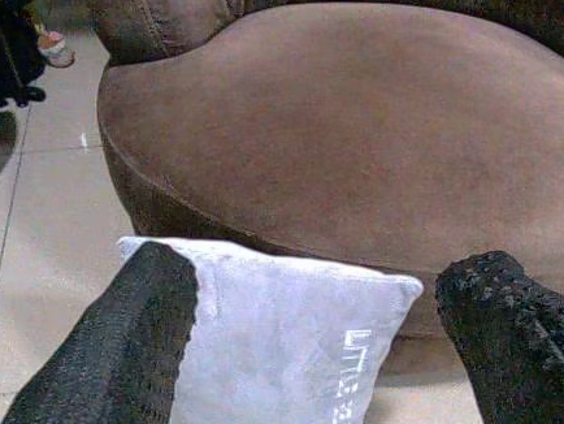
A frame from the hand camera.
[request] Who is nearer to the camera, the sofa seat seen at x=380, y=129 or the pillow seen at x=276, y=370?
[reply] The pillow.
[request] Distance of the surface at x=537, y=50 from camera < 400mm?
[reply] No.
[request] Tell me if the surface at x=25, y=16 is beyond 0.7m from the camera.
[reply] Yes.
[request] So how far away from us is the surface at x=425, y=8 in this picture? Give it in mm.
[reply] 820mm.
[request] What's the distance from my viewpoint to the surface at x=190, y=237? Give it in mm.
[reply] 561mm.
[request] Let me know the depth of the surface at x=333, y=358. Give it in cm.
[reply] 44.1cm.
